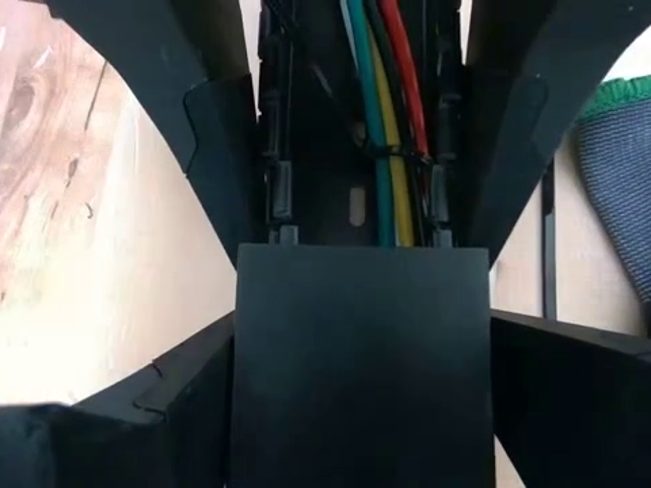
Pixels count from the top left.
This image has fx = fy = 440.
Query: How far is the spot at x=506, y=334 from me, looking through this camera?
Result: 82 mm
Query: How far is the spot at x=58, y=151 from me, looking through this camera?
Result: 150 mm
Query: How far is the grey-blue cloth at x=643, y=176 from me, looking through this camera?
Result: 135 mm
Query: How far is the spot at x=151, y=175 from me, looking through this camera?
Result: 147 mm
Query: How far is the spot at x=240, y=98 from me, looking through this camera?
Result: 85 mm
